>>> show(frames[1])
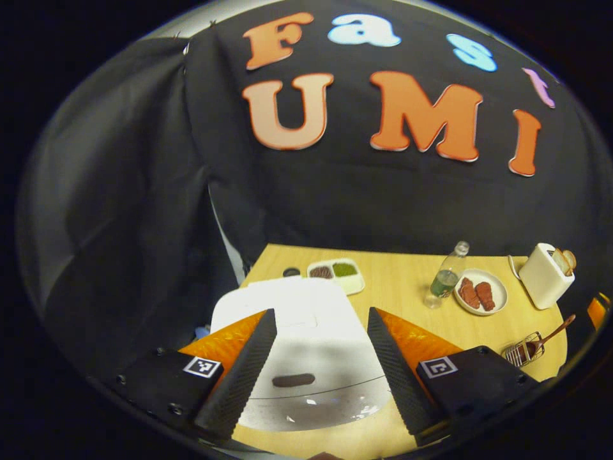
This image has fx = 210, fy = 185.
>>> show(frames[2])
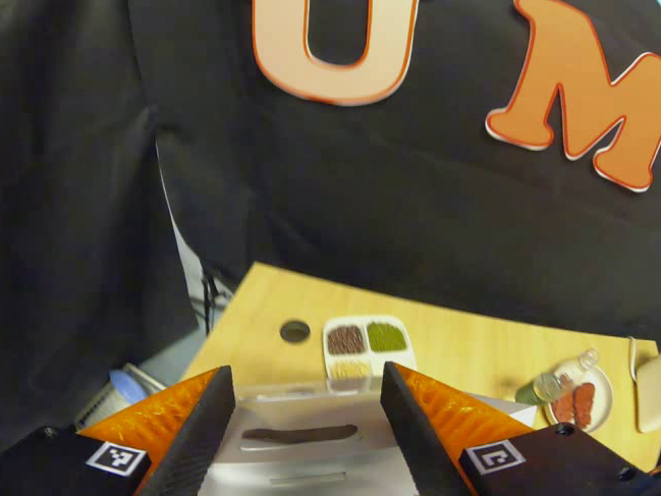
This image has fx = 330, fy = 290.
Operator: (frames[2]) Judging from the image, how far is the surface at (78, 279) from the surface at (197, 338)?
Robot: approximately 81.2 centimeters
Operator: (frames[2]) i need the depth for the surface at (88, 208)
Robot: approximately 56.1 centimeters
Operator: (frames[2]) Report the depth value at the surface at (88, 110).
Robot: approximately 46.8 centimeters
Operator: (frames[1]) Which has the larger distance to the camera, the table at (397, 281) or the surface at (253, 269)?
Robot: the surface at (253, 269)
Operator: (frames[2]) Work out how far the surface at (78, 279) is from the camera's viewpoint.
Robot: approximately 57.4 centimeters
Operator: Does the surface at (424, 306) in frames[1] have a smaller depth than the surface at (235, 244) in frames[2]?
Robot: yes
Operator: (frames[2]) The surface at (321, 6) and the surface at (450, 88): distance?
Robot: approximately 26.3 centimeters
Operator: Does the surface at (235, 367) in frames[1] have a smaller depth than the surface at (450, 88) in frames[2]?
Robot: yes
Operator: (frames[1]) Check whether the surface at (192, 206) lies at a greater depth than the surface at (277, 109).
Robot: yes
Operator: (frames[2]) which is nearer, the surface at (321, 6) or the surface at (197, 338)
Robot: the surface at (321, 6)
